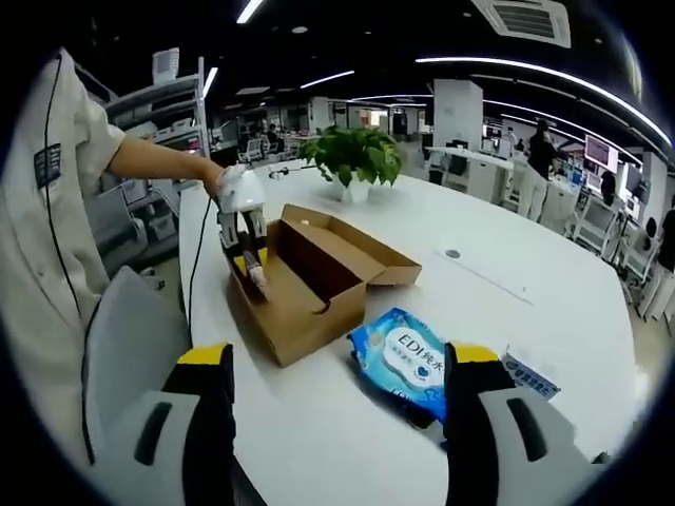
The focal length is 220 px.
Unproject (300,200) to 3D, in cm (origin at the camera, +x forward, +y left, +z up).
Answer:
(88.3, 15.7, 19.6)

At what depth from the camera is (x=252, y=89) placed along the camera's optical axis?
15.238ft

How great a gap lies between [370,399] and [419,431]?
0.266ft

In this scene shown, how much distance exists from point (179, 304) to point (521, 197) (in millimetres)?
3586

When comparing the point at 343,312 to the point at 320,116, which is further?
the point at 320,116

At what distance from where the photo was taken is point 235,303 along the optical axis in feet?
1.303

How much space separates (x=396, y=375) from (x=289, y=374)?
14.7 cm

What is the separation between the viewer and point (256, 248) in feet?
1.306

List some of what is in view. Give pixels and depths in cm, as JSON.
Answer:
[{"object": "green potted plant", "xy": [354, 161], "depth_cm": 71.0}]

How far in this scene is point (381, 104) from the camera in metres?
5.428

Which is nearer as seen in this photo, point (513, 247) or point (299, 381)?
point (299, 381)

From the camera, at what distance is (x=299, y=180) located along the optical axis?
3.852ft

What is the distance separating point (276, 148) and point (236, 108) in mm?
1996

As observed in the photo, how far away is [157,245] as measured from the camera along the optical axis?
1870 mm

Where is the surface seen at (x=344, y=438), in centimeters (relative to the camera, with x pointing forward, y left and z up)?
(19.4, -0.7, -22.6)

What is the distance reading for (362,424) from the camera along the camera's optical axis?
0.688 ft

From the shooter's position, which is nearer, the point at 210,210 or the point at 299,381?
the point at 299,381

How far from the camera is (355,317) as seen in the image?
1.084ft
